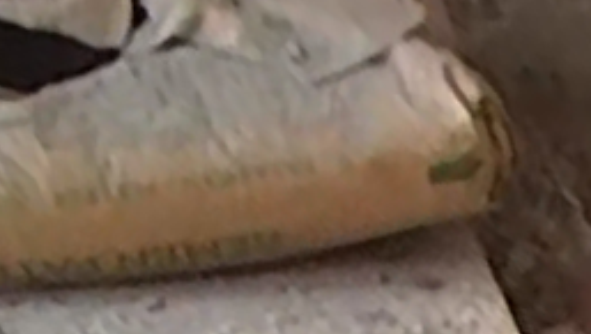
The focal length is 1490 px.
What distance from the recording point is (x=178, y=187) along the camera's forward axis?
92.6 cm

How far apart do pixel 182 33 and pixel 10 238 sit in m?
0.181

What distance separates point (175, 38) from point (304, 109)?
0.347ft

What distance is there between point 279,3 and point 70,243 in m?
0.219

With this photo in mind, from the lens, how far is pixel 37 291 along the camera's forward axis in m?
0.948

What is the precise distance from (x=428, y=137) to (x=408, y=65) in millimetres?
55

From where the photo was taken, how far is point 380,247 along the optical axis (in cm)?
100.4

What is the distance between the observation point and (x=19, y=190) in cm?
91.9

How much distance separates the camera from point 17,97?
0.951m

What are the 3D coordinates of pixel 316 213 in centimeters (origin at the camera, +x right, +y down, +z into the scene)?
(1.3, 2.9, 93.8)

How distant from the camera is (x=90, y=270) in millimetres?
961

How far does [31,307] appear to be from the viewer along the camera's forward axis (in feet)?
3.065

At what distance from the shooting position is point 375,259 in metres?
0.997

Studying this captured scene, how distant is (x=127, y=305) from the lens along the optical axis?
93.6 cm

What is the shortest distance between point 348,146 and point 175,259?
133 mm

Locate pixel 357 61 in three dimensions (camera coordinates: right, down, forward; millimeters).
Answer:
(41, -69, 981)

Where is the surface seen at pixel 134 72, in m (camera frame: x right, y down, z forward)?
(-0.105, -0.061, 0.967)

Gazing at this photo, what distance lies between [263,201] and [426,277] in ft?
0.438
